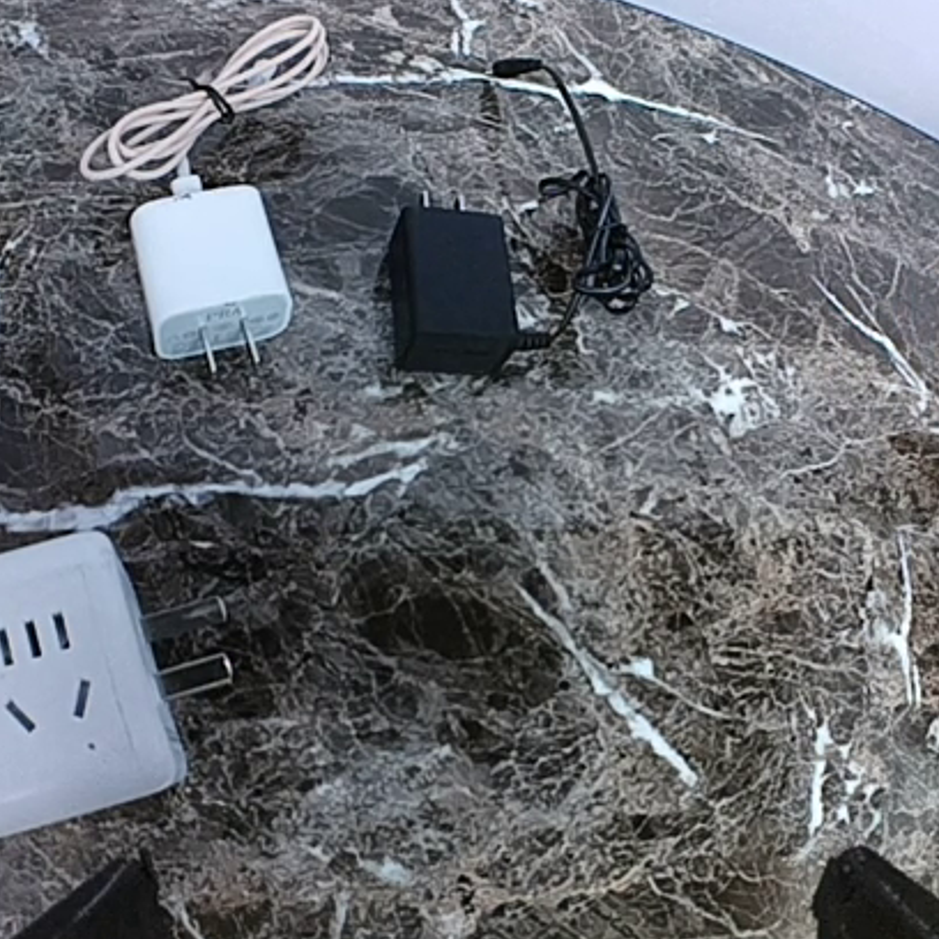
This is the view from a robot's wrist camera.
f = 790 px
Question: If depth is the z coordinate along the optical axis, pointing away from the lens, is the depth of the white plug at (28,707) lower than that of the white USB charger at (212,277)?
Answer: Yes

Question: If I widen the canvas only on the side opposite where the white USB charger lies relative to the gripper, do I extend the right or left edge?
Answer: Right

Question: Two claims: the white USB charger is to the left of the black adapter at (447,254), or the white USB charger is to the right of the black adapter, from the camera's view. Which direction appears in the true claim: left or right?
Answer: Left

Question: In top-left-origin pixel coordinates, would checking whether the y of the white plug exceeds the y of the black adapter return true?
Answer: Yes

Question: Counting the black adapter and the white plug, how many lie further left in the image than the white plug: one or none?
Answer: None

Question: If you scatter-plot the objects' pixel coordinates on matplotlib's default y-up axes without inverting them, which of the white USB charger or the white plug is plotted higher?
Answer: The white plug

